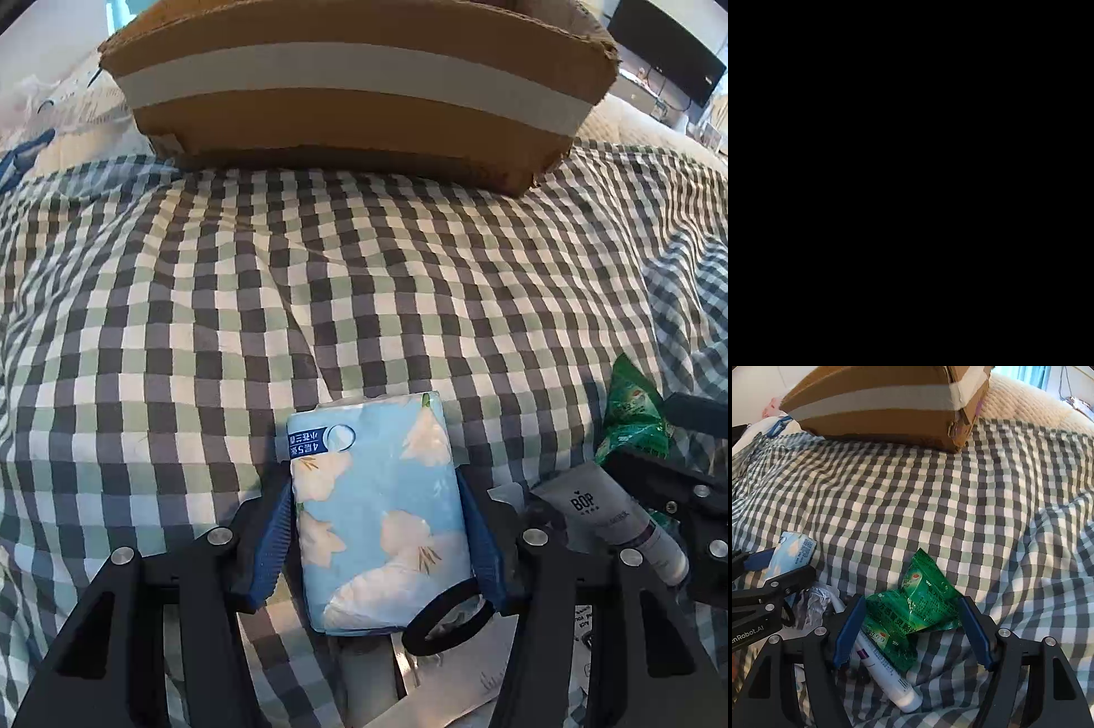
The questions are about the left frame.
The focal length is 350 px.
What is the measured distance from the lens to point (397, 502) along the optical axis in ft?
0.302

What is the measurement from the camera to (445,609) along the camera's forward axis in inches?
3.02

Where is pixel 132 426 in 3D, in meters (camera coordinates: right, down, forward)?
(-0.069, 0.018, 0.084)

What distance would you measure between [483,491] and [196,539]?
8.4cm

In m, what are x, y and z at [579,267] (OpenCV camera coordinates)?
(0.134, -0.063, 0.179)

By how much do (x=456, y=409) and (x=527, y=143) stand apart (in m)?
0.160

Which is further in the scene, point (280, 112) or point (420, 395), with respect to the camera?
point (280, 112)

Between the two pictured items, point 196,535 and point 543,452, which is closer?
point 196,535

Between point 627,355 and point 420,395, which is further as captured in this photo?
point 627,355

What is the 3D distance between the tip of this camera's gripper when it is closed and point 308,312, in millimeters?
68

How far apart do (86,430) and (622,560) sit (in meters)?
0.150

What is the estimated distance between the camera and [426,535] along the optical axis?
8.7cm

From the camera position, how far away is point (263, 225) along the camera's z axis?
165 mm

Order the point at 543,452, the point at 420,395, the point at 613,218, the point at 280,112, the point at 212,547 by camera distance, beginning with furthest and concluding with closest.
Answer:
the point at 613,218 > the point at 280,112 > the point at 543,452 > the point at 420,395 > the point at 212,547

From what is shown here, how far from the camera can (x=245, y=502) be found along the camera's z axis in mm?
90

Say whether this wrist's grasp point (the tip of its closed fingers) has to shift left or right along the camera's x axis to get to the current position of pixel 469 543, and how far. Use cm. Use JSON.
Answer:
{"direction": "right", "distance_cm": 2.6}

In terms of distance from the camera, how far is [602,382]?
144 millimetres

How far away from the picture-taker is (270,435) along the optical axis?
107 mm

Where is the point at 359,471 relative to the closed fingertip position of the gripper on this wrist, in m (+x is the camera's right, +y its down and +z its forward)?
(-0.006, -0.010, -0.032)

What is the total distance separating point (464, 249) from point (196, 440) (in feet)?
0.511

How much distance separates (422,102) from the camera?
0.139 m

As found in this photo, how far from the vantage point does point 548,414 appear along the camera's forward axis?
0.437ft

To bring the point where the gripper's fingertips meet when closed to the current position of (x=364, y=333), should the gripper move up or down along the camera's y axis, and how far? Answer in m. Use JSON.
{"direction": "up", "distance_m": 0.053}

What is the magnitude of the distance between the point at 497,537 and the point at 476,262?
0.138 metres

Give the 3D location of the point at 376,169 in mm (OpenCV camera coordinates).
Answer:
(7, -126, 197)

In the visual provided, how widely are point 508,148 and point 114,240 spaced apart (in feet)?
0.707

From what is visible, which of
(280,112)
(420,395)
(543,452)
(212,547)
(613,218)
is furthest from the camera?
(613,218)
